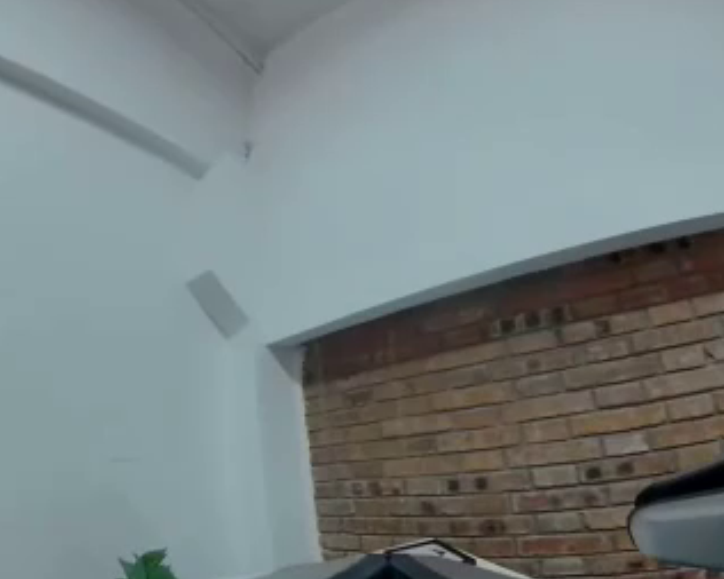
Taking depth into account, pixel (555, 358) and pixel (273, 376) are 89 cm apart.
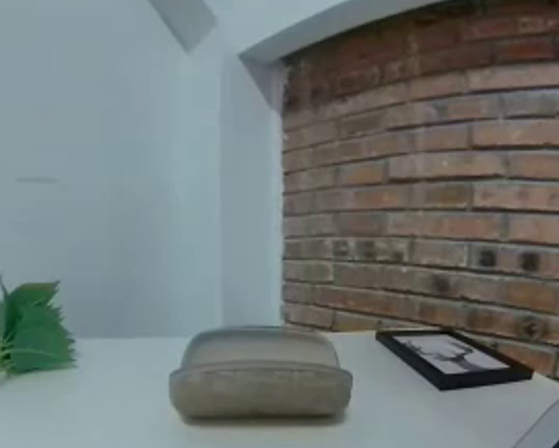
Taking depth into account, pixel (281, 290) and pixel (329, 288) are 16 cm apart.
